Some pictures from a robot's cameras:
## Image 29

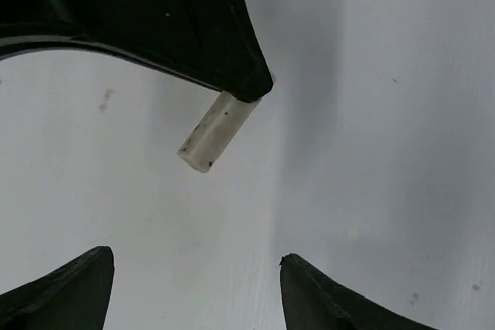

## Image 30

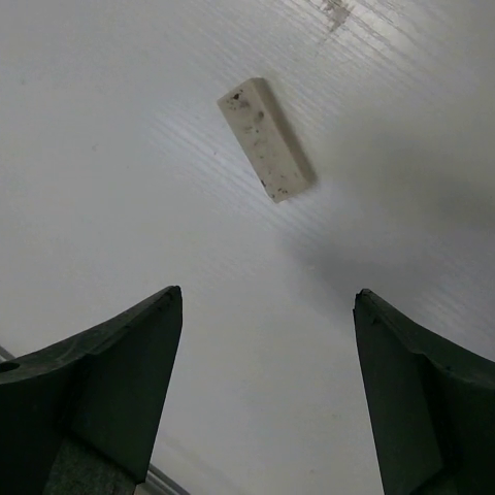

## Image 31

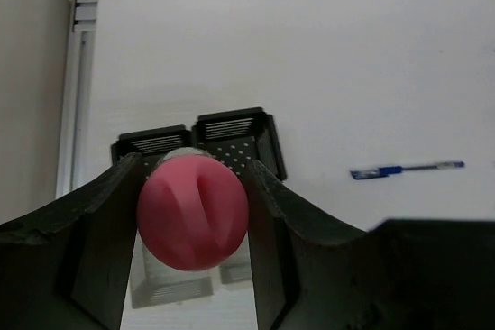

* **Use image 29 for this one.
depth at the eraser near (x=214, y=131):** 17.6 cm.
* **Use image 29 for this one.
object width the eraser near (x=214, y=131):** 1.6 cm.
